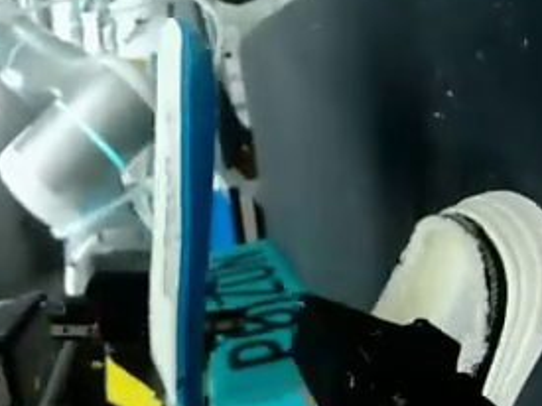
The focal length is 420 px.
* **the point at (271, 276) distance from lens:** 627mm
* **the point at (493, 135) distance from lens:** 183mm
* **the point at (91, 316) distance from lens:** 227mm
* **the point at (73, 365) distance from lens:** 4730mm
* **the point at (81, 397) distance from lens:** 4230mm
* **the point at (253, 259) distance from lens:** 697mm
